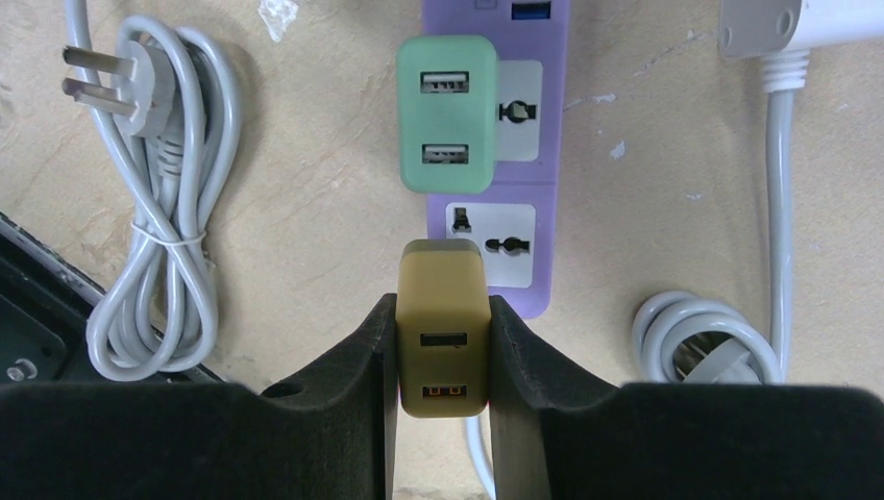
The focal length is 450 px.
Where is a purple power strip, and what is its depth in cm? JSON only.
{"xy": [525, 39], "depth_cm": 14.8}
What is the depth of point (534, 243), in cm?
17.2
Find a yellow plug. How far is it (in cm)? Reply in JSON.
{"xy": [443, 309], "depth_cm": 11.7}
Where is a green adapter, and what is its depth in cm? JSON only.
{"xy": [446, 65], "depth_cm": 11.2}
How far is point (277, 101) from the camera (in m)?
0.198
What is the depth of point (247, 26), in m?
0.189
